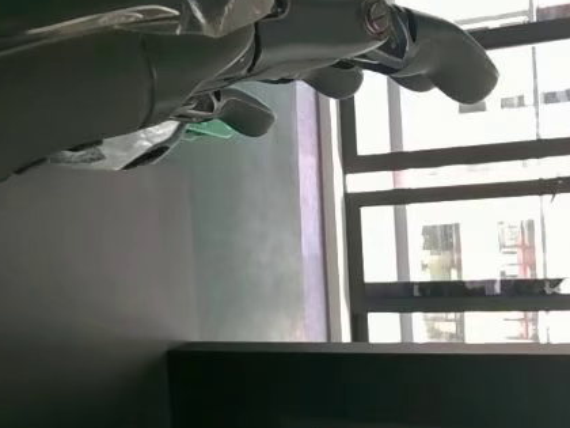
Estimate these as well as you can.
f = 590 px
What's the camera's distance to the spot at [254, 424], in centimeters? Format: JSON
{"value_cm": 41.1}
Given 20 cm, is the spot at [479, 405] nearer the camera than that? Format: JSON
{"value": false}
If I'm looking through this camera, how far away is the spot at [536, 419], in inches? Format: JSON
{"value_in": 13.1}
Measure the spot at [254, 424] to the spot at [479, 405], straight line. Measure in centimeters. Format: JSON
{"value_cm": 15.8}
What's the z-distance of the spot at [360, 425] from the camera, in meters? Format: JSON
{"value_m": 0.379}
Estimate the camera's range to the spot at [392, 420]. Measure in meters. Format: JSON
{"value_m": 0.370}
